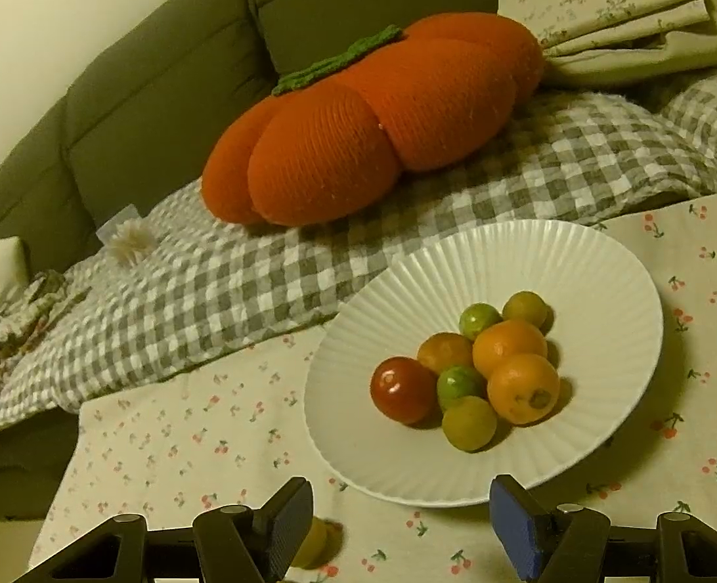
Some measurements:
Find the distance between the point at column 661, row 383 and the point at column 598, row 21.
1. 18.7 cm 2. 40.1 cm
2
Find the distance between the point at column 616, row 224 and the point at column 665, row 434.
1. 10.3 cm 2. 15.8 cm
2
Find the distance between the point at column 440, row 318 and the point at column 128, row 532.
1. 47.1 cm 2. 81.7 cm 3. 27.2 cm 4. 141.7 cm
3
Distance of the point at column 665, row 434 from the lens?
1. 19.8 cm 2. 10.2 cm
1
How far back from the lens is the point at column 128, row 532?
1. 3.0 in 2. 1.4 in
1
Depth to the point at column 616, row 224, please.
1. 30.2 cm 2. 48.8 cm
1
